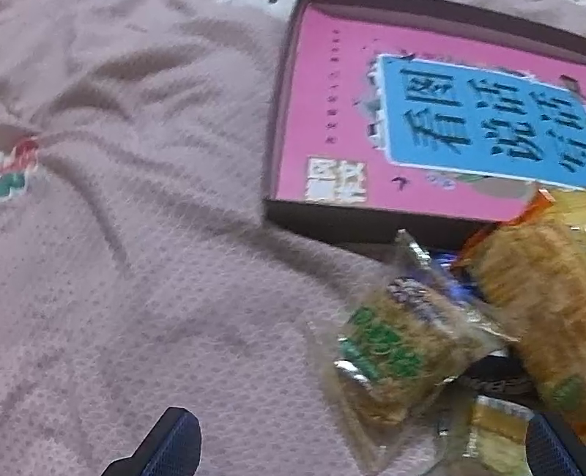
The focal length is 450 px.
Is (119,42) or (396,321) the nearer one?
(396,321)

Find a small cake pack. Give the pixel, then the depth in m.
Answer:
[491,438], 0.141 m

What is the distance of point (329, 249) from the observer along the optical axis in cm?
19.0

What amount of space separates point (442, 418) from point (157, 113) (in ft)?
0.769

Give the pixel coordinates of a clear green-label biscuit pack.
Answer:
(399,354)

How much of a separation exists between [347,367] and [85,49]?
0.922 ft

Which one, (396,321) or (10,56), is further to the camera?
(10,56)

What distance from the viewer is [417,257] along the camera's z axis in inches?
6.81

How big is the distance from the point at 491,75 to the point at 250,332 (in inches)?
10.22

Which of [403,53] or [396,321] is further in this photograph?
[403,53]

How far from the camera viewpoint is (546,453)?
85 mm

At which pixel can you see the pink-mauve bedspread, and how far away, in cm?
(47, 266), 19.5 cm

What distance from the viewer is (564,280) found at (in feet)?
0.474

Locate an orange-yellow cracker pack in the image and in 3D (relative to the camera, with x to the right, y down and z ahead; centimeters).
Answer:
(560, 317), at (9.7, 2.8, 14.3)

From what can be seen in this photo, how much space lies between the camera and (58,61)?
0.279 metres

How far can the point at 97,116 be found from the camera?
0.881ft

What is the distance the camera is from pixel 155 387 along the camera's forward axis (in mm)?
164

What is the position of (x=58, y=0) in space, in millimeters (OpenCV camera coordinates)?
(-224, -222, 336)

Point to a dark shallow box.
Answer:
(283,134)

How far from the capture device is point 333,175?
234mm

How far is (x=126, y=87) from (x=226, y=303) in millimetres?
178

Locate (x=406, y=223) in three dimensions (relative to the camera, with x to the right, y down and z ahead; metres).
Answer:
(0.048, -0.006, 0.188)
